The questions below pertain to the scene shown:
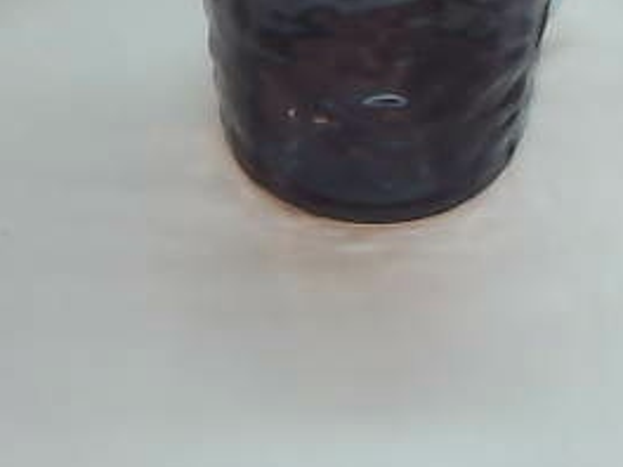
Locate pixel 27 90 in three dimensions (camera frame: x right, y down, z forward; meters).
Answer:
(-0.067, -0.034, 0.263)

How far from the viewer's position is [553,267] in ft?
0.743

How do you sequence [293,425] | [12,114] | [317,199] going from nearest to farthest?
[293,425] → [317,199] → [12,114]

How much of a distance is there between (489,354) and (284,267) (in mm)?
47

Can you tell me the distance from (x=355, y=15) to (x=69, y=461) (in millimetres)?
95

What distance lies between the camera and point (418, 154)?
8.59 inches

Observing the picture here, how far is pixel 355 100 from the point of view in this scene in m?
0.206

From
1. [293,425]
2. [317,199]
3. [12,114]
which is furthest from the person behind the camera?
[12,114]

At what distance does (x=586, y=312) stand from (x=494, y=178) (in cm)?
3.8

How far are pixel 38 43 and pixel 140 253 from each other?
73 mm

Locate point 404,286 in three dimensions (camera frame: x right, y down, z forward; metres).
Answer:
(0.019, 0.011, 0.225)

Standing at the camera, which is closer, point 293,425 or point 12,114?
point 293,425

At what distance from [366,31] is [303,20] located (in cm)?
1.2

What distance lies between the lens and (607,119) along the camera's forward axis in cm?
25.2

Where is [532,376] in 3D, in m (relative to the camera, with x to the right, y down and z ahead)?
(0.043, 0.028, 0.211)

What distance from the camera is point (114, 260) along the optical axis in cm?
23.1

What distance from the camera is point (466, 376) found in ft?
0.693

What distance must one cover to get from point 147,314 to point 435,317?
0.190 feet

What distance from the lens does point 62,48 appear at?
0.889 feet

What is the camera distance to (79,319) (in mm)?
222

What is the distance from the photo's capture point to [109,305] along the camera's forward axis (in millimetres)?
224

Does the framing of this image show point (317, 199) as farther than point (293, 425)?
Yes

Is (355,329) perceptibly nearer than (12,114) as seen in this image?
Yes
